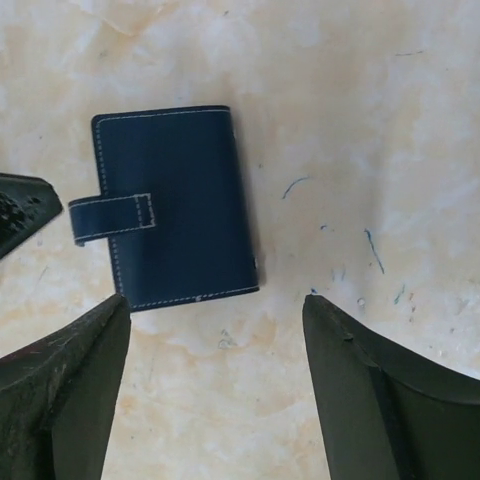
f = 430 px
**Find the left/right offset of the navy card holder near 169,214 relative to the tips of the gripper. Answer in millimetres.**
29 mm to the left

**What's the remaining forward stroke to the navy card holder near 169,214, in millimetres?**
about 83 mm

